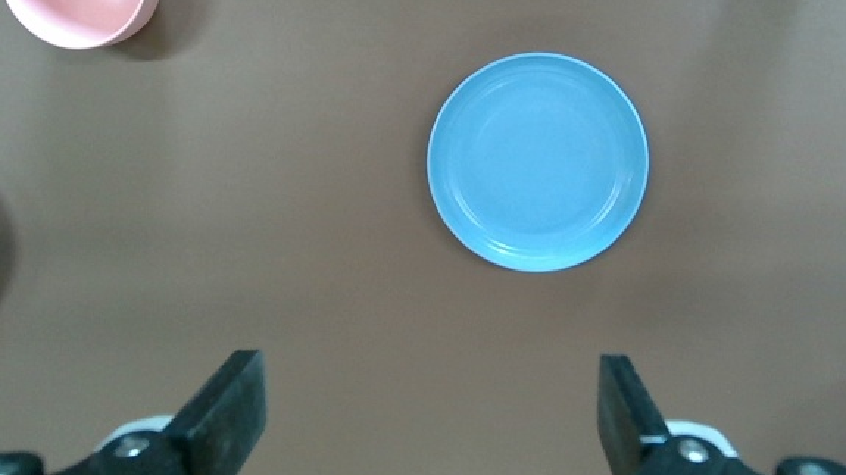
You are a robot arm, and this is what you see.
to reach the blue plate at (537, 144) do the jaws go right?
Yes
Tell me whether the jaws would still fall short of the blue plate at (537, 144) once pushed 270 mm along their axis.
Yes
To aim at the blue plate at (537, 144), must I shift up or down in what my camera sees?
up
